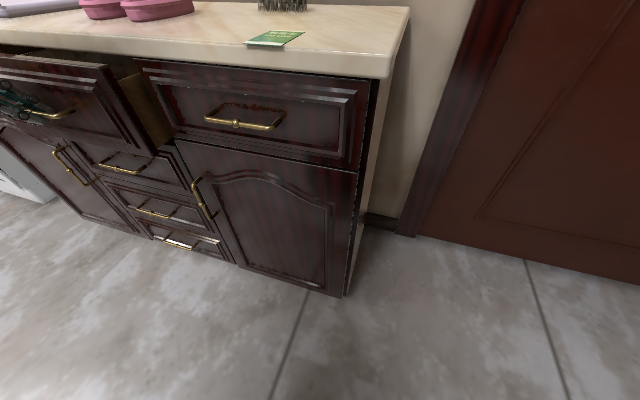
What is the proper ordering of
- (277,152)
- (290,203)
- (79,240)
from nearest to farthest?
(277,152) < (290,203) < (79,240)

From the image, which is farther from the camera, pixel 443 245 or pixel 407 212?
pixel 443 245

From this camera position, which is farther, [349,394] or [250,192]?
[349,394]

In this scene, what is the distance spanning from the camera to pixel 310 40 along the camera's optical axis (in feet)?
1.023

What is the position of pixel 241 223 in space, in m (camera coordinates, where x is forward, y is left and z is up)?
(0.641, 0.213, -0.064)

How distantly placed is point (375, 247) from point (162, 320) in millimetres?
841

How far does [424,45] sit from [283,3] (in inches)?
13.88

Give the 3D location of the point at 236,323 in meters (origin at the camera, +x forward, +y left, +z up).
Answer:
(0.813, 0.287, -0.425)

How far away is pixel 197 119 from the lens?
0.433 m

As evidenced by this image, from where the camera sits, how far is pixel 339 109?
0.335m

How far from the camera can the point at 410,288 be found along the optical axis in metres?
0.892

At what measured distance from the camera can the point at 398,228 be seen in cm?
103.8

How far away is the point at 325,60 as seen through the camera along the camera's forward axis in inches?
11.44

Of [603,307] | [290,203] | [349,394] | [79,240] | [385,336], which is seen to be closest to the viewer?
[290,203]

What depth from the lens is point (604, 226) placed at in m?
0.765

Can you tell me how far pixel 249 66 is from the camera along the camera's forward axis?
1.074ft

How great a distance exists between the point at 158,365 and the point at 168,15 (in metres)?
0.932

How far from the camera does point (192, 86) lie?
14.90 inches

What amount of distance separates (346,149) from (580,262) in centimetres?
111.6

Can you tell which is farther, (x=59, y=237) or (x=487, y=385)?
(x=59, y=237)

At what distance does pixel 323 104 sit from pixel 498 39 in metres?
0.488

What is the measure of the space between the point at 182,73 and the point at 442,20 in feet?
1.882

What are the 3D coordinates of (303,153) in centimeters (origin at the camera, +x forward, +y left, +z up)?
(40.5, 2.8, 8.0)
